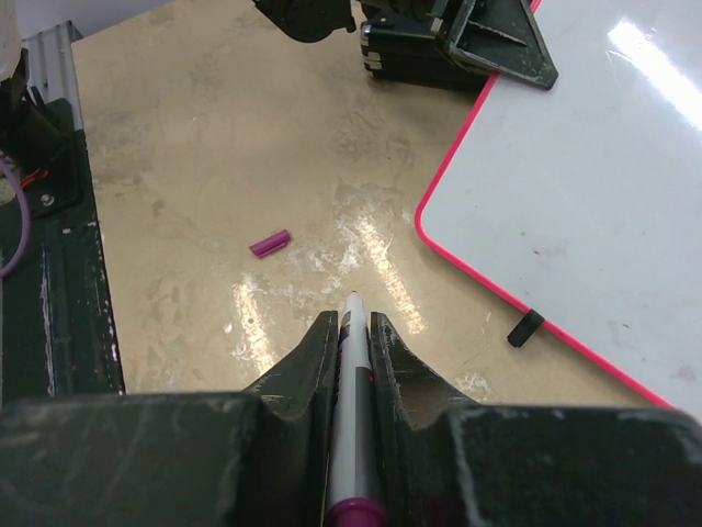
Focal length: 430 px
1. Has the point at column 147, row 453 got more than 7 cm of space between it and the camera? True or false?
False.
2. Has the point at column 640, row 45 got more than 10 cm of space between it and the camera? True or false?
True.
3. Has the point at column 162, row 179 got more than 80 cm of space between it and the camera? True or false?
False.
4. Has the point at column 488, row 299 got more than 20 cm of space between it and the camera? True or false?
True.
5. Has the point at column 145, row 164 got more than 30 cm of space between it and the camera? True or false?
True.
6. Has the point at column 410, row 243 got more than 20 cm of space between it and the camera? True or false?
True.
